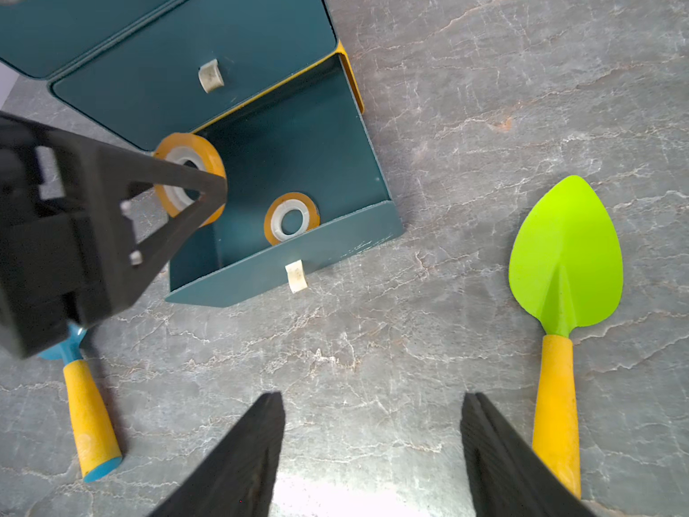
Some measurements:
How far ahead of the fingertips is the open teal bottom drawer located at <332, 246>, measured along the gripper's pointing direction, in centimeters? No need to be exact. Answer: 15
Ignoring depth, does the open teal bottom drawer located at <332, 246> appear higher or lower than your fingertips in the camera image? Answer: higher
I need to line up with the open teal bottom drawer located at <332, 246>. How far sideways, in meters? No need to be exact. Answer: left 0.03
